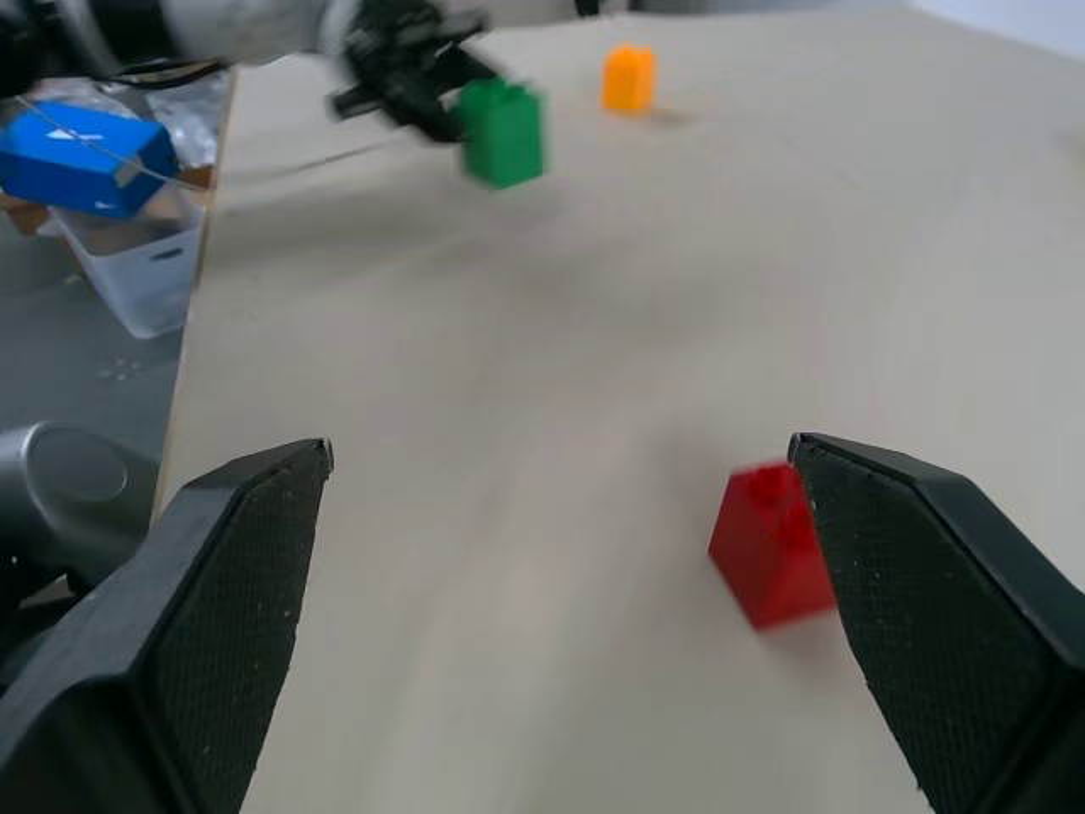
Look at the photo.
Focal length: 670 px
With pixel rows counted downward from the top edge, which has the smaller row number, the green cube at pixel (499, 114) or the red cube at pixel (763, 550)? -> The green cube.
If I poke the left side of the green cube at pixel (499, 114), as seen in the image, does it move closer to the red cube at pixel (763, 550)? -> Yes.
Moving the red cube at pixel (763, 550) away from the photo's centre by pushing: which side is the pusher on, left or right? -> Left.
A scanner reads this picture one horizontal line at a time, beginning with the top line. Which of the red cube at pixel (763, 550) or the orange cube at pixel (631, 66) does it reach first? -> The orange cube.
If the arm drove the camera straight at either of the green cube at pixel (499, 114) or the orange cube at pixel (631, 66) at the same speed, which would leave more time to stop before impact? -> The orange cube.
